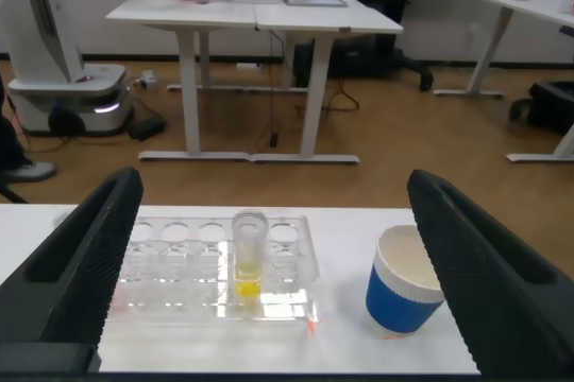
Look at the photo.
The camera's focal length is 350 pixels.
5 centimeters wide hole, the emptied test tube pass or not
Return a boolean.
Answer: True
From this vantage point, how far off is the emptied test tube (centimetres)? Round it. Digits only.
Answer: 29
